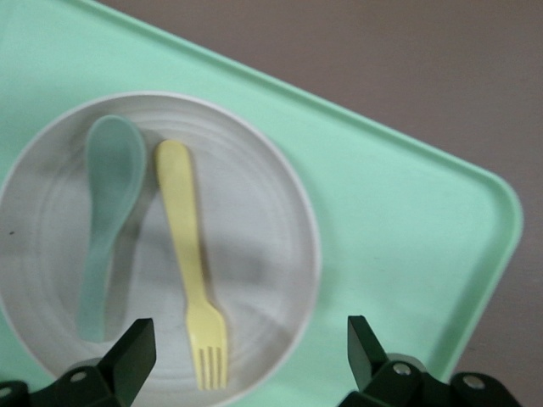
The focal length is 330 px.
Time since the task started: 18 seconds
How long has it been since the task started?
18 seconds
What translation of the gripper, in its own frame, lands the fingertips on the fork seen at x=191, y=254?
left: 0.042 m, up: 0.022 m, forward: 0.052 m
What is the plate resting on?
A mint green tray
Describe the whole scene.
A spoon and a fork lie on a round, pale plate, which sits on a mint green tray with rounded corners. The tray rests on a plain brownish surface. Two black gripper fingers reach in from the bottom of the view.
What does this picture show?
It shows a blue-green spoon and a yellow fork on a pale plate, set on a mint green tray, with a black gripper at the bottom edge.
